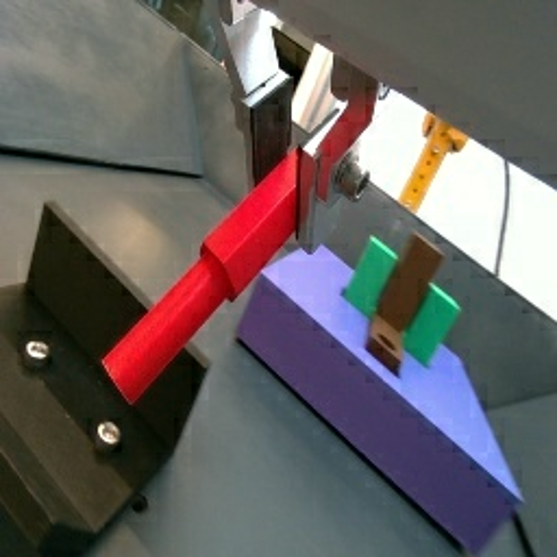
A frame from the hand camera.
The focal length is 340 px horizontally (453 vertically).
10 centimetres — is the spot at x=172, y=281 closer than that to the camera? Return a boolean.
False
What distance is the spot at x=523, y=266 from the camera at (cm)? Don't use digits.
Ninety-one centimetres
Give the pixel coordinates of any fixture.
x=88, y=414
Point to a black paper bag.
Can't see any black paper bag
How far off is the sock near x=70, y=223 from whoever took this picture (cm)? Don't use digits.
Can't see any sock
